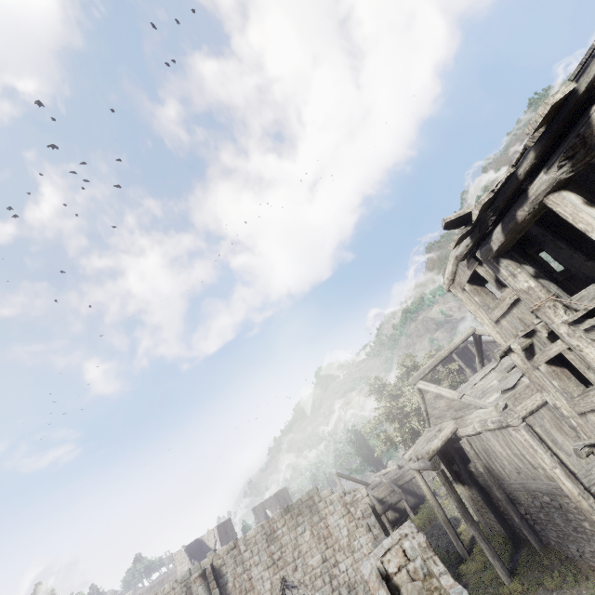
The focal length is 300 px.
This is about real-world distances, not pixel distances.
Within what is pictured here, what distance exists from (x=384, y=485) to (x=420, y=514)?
5900mm

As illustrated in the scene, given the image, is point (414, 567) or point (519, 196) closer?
point (414, 567)

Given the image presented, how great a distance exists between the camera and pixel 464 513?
13.6m

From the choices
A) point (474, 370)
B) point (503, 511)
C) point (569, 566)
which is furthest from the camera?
point (474, 370)

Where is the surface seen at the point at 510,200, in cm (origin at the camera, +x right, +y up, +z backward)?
(464, 212, -648)

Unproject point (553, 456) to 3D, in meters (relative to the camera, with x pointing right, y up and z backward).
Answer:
(8.86, -5.49, -10.30)

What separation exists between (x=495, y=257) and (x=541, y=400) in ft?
24.8

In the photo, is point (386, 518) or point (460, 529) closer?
point (460, 529)

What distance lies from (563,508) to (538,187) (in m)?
11.8

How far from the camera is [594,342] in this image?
6375 mm

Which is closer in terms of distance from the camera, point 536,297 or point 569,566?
point 536,297

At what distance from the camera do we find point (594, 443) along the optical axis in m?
7.46

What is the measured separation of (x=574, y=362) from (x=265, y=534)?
1824 centimetres

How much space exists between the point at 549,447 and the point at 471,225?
9316mm

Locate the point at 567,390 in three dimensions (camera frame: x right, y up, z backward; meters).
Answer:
(6.81, -2.33, -7.50)

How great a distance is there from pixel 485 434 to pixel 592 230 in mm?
11000

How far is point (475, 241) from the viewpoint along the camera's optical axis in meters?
7.68

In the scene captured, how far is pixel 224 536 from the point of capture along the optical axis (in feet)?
136

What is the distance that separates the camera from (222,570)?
664 inches

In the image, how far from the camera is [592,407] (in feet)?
23.1

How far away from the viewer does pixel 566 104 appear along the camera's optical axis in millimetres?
4742

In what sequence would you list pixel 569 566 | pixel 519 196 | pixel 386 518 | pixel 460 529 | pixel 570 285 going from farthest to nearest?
pixel 386 518
pixel 460 529
pixel 569 566
pixel 570 285
pixel 519 196

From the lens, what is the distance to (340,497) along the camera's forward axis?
18.0 meters
